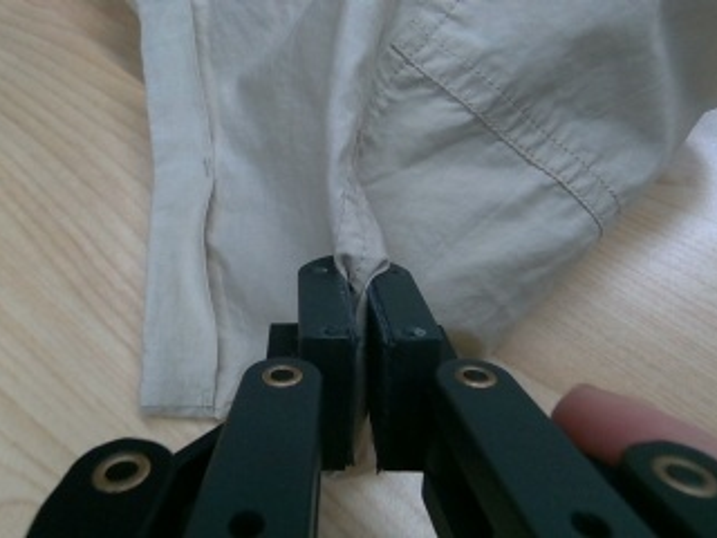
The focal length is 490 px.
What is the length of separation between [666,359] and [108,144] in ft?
0.643

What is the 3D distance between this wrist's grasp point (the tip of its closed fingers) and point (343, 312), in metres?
0.029

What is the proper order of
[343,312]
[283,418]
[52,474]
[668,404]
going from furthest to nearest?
[668,404], [52,474], [343,312], [283,418]

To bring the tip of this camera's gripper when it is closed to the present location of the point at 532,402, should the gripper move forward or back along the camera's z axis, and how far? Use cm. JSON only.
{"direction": "back", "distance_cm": 4.5}

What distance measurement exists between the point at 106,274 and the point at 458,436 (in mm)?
120

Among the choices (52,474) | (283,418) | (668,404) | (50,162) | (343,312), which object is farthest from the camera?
(50,162)

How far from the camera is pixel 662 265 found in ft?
0.550

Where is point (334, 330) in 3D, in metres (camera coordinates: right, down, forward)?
(-0.004, 0.010, 0.078)

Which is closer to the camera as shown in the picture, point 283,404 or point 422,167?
point 283,404

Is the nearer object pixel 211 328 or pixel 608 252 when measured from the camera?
pixel 211 328

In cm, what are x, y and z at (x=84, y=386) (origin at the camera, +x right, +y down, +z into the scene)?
(-7.3, 3.1, 12.3)

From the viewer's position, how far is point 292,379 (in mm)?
70

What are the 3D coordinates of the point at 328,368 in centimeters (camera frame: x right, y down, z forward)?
(-0.5, 1.6, 7.7)

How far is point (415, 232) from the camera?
121 mm

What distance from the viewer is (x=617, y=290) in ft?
0.526

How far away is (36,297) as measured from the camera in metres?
0.136

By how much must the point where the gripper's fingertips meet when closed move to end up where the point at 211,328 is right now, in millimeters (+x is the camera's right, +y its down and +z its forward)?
(-35, 9, 7)

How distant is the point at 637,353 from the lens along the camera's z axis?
149 mm

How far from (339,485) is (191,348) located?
4.8 cm

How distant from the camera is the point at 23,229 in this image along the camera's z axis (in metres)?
0.148

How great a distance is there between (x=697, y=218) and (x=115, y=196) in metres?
0.202

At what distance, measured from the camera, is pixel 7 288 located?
0.136 meters

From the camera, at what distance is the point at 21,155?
16.6 centimetres

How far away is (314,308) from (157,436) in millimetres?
53

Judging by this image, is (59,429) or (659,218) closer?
(59,429)

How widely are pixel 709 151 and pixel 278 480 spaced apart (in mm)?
219

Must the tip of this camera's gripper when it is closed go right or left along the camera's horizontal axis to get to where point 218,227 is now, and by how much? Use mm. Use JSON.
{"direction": "left", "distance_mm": 39}
